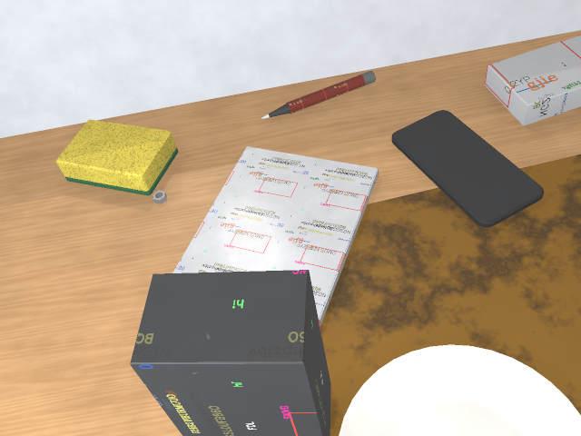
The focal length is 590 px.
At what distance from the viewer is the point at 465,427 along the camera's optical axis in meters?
0.44

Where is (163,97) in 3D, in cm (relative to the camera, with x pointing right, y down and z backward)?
(-19.0, -18.1, -89.5)

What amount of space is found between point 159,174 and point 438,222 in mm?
304

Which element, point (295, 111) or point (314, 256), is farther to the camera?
point (295, 111)

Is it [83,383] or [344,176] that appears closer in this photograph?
[83,383]

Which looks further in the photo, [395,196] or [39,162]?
[39,162]

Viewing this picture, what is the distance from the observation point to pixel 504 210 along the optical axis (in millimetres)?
559

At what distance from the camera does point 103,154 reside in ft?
2.14

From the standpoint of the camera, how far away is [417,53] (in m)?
0.89

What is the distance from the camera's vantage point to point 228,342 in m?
0.33

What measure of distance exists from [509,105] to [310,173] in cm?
23.3

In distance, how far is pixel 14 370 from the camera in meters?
0.53

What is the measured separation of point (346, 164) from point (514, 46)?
286 mm

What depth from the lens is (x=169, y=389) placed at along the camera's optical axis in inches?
13.98

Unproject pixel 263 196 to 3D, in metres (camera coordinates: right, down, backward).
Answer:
(-0.027, -0.022, -0.610)

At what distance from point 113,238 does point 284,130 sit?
226 millimetres

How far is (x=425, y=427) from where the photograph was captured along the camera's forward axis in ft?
1.45
